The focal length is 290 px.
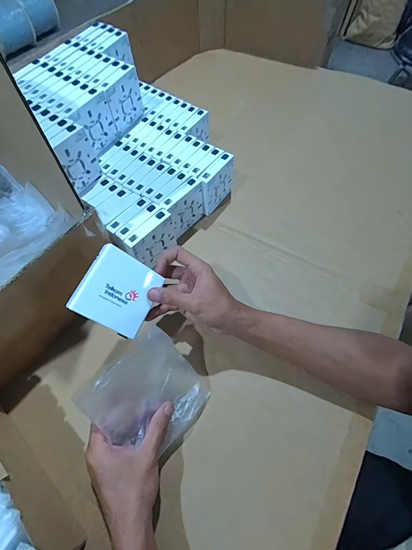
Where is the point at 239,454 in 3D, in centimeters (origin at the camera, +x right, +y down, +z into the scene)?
(4.3, 23.0, 36.8)

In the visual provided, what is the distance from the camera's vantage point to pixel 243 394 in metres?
0.398

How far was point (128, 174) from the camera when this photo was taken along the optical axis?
506 millimetres

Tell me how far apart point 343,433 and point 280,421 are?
0.079 meters

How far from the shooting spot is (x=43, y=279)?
0.363 m

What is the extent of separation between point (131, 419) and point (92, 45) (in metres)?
0.666

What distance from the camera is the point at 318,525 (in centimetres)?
32.8

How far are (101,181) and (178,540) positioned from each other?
1.686 feet

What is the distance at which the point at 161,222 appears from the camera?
1.497 ft

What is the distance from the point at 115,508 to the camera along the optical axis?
0.285 metres

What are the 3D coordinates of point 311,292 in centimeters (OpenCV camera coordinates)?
(17.5, 2.9, 47.9)

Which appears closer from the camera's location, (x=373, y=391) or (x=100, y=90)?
(x=373, y=391)

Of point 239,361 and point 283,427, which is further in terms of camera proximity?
point 239,361

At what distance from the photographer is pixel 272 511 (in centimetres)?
34.1

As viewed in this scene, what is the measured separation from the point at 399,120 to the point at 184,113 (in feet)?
1.709

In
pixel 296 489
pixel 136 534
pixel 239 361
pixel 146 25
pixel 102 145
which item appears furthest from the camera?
pixel 146 25

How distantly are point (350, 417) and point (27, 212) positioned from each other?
62.4 cm

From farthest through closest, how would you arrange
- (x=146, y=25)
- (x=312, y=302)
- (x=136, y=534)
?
(x=146, y=25), (x=312, y=302), (x=136, y=534)

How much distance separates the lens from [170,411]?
35.2 centimetres

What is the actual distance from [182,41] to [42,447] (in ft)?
3.307

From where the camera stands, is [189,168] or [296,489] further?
[189,168]

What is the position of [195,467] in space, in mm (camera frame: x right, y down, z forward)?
(-13, 241, 360)

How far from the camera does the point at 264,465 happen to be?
0.362 meters
